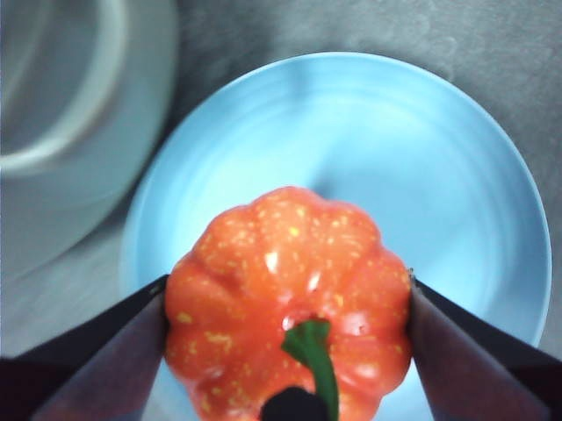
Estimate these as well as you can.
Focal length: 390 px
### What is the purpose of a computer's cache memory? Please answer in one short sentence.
Cache memory stores frequently used data so that the processor can access it quickly.

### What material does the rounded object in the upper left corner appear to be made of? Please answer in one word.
Metal

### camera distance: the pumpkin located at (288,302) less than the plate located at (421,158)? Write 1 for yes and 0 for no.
1

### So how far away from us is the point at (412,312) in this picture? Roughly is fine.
I'd say 119 millimeters.

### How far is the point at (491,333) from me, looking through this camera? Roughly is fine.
Close to 93 millimeters.

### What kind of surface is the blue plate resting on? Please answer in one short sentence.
The plate is resting on a grey surface.

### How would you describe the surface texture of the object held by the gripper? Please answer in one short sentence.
Its surface is glossy, with rounded lobes separated by grooves.

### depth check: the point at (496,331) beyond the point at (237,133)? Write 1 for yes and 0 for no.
0

